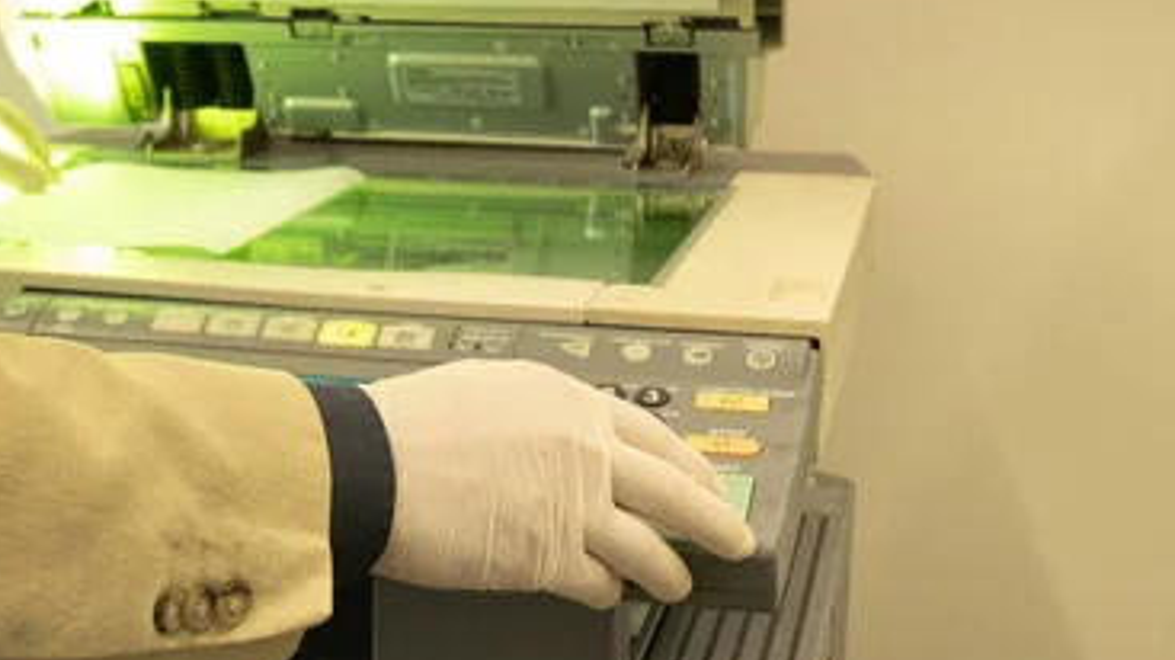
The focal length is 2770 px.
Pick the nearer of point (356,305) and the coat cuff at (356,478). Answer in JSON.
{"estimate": "coat cuff at (356,478)"}

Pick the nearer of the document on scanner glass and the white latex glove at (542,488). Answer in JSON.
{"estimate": "white latex glove"}

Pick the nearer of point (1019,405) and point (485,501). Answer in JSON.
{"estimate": "point (485,501)"}

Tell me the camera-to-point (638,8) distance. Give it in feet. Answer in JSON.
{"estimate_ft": 5.3}

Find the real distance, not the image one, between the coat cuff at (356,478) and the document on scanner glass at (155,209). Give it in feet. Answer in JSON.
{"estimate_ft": 1.8}

